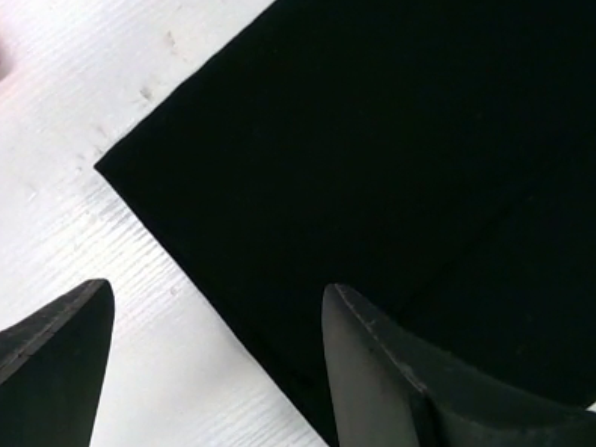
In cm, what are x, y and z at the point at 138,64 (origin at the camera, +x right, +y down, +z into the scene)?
(-8.1, -8.1, 29.3)

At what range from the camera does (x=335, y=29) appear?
29.4 centimetres

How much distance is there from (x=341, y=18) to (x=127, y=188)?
0.135 meters

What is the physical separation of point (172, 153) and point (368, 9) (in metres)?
0.120

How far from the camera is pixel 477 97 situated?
0.299 metres

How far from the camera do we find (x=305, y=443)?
30.1 cm

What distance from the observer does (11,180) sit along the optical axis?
0.290m

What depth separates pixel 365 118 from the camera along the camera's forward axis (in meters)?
0.296

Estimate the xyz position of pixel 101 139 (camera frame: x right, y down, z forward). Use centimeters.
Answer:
(-10.0, -4.3, 29.2)

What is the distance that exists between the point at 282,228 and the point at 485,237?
0.326ft

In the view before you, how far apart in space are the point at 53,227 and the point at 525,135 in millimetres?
241

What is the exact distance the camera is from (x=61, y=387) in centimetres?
10.5

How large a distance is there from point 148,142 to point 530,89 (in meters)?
0.190

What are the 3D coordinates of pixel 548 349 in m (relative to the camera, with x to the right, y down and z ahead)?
(0.123, 0.062, 0.303)

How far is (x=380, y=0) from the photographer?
0.968 feet

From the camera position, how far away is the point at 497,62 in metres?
0.299

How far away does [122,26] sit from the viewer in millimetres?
292

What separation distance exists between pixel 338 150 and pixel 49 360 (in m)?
0.215
